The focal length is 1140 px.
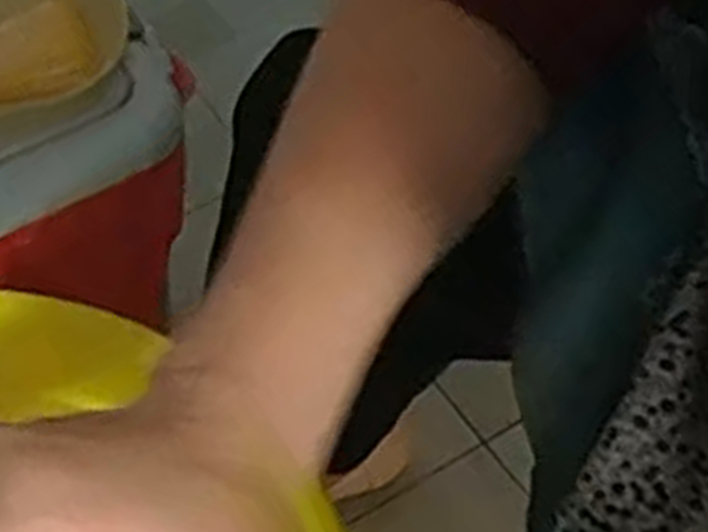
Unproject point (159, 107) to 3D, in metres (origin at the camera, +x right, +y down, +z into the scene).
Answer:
(-0.105, -0.085, 0.603)

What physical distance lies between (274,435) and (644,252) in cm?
19.9

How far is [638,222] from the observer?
435 mm

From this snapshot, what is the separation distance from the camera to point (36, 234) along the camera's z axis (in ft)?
1.847

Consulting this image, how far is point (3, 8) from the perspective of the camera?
59.0 centimetres

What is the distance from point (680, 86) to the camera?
41.2 cm

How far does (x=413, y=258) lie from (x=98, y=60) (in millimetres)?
289

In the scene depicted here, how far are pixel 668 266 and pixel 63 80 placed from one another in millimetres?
304

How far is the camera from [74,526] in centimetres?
24.1

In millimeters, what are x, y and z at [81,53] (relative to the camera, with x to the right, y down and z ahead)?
(-142, -111, 581)

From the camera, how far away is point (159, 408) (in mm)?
290

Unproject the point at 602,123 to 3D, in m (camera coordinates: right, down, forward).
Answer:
(0.086, -0.050, 0.421)

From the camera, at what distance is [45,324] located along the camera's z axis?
534mm

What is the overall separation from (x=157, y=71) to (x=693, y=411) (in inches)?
12.39

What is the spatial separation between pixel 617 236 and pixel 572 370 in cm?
5.6

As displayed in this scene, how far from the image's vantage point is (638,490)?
464 millimetres

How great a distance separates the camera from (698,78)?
40.9 centimetres
